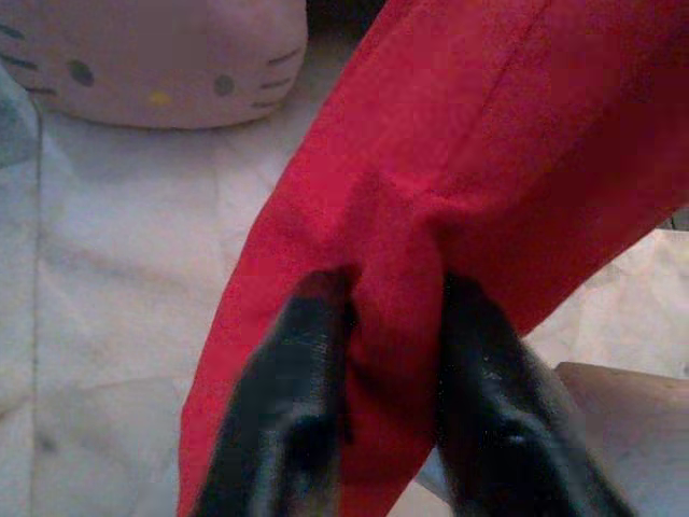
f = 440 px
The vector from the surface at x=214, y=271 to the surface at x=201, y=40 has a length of 33.3 centimeters.
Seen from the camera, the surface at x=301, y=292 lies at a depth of 7.3 centimeters.
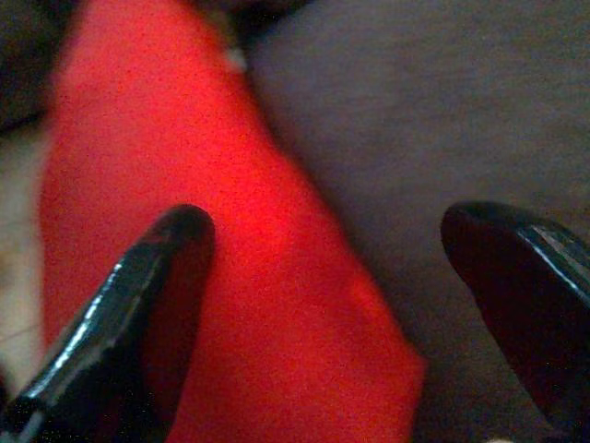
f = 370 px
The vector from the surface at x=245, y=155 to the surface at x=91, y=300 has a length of 8.2 centimeters.
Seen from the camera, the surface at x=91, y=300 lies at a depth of 6.0 centimeters.
